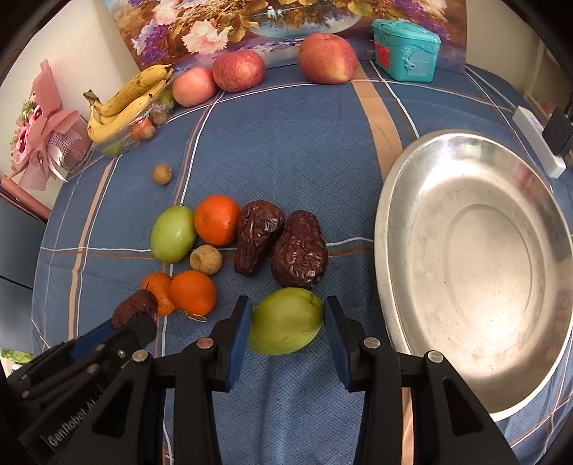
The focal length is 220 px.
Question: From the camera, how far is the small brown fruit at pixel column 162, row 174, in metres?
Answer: 0.207 metres

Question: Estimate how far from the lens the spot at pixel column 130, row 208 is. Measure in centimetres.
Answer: 22.7 centimetres

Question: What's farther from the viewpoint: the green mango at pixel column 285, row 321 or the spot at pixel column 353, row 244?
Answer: the spot at pixel column 353, row 244

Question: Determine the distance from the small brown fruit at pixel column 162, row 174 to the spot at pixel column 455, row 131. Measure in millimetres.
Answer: 294 millimetres

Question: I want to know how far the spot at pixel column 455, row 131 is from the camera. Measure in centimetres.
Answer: 12.7 centimetres

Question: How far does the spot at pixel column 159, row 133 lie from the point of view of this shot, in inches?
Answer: 10.7 inches

